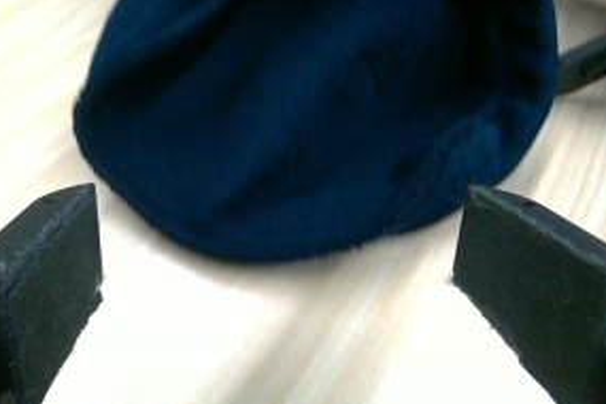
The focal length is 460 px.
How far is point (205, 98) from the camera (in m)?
0.198
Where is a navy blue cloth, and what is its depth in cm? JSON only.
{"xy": [322, 86], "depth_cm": 18.9}
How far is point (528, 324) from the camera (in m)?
0.078
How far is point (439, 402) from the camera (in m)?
0.158
